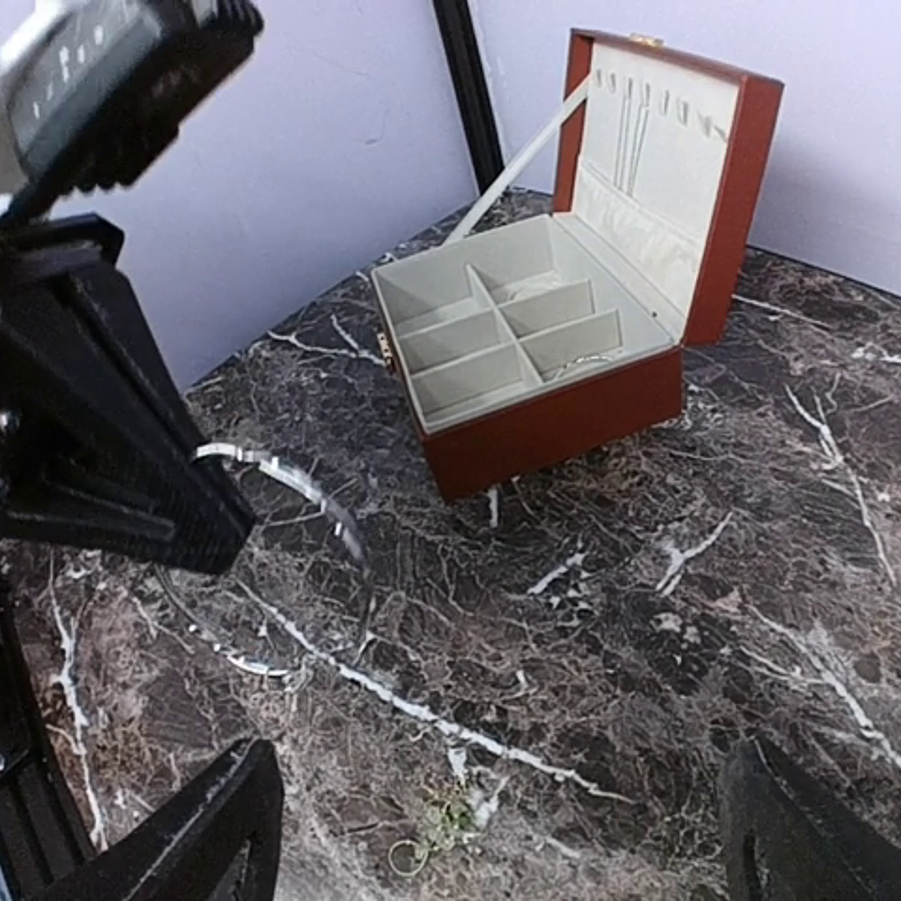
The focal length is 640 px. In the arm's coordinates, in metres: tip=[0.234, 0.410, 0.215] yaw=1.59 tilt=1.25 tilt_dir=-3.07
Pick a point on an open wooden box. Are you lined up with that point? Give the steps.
Open wooden box: pixel (545, 423)
Where the gripper would land if lowered straight down: (582, 899)
Error right in the picture ≈ 0.000 m
Error up in the picture ≈ 0.267 m
Picture right, in the arm's axes = (cos(yaw), sin(yaw)) = (cos(1.59), sin(1.59)) = (-0.019, 1.000)
Picture up, in the arm's axes = (-sin(yaw), cos(yaw)) = (-1.000, -0.019)
Move = error right × picture right + error up × picture up = 0.000 × (-0.019, 1.000) + 0.267 × (-1.000, -0.019) = (-0.267, -0.005) m
New position = tip + move = (0.234, 0.410) + (-0.267, -0.005) = (-0.033, 0.405) m
Distance to move = √((-0.267)² + (-0.005)²) = 0.267 m
Lined up (within 0.02 m)? 0.267 ≥ 0.02, so no
